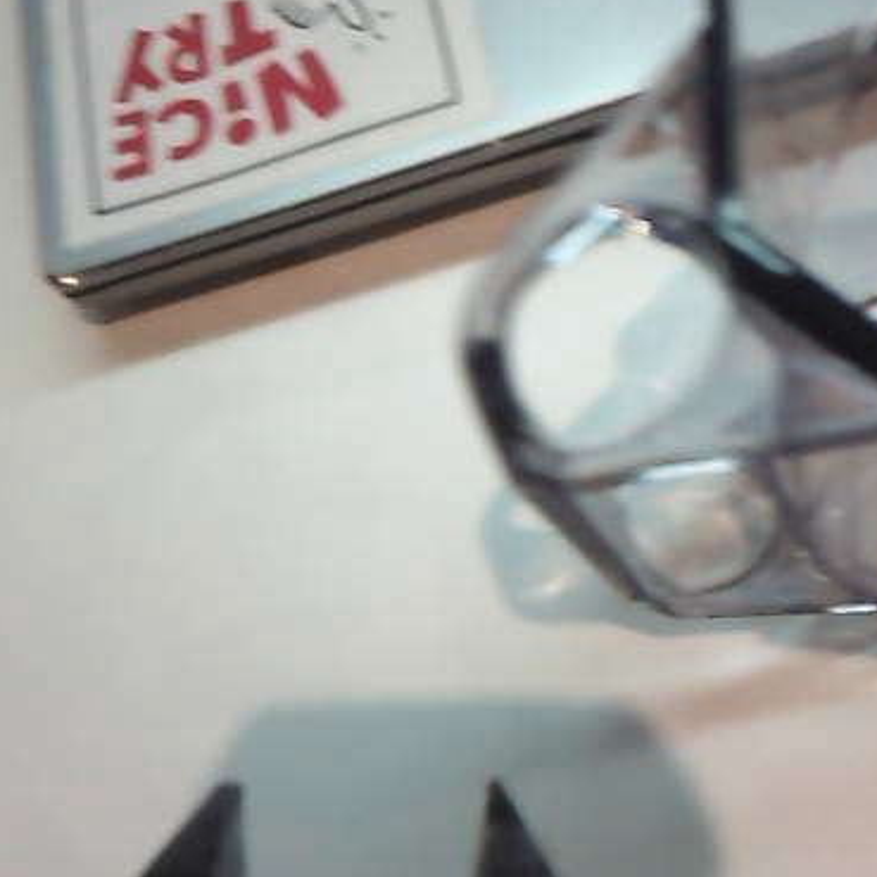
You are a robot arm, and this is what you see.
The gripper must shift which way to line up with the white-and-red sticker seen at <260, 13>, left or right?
left
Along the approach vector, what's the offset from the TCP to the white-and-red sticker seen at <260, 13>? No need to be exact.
around 17cm
